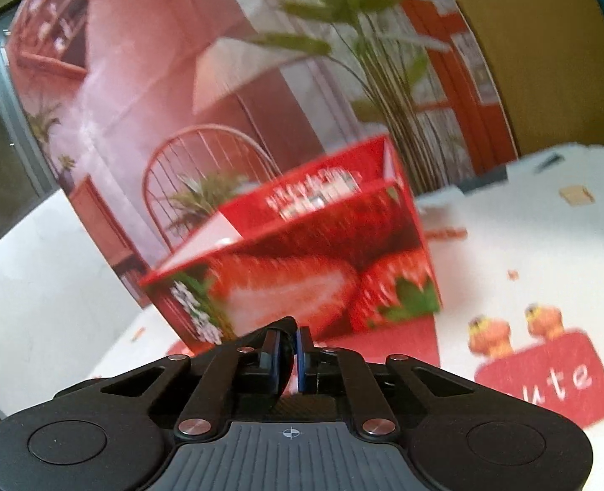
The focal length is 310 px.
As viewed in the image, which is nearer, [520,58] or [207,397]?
[207,397]

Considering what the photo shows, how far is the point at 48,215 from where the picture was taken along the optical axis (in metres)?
0.949

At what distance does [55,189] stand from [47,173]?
14.2cm

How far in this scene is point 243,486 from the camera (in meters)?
0.039

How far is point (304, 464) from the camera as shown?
0.147 ft

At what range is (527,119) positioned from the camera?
0.461 m

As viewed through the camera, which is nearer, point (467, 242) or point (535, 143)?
point (467, 242)

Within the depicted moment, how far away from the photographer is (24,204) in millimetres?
962

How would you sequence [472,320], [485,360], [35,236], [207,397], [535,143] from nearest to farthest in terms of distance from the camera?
[207,397] → [485,360] → [472,320] → [535,143] → [35,236]

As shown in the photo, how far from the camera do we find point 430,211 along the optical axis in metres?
0.426

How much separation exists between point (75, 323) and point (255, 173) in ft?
3.191

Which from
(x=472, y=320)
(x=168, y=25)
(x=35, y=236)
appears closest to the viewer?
(x=472, y=320)

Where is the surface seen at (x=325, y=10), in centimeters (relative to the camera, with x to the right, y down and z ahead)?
(5.0, -44.8, 47.3)

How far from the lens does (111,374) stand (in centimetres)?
45.2

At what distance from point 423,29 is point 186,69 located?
50.0 cm

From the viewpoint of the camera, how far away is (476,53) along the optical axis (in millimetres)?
440

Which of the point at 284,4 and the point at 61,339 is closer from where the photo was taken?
the point at 284,4

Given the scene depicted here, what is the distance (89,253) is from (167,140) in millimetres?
699

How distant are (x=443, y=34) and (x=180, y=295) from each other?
2.010 feet

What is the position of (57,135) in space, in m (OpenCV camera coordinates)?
(-0.783, -0.372, 0.739)

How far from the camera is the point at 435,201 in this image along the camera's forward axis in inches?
17.77

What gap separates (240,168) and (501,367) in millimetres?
636

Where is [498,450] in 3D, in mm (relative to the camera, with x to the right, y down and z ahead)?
(38, 38, 41)
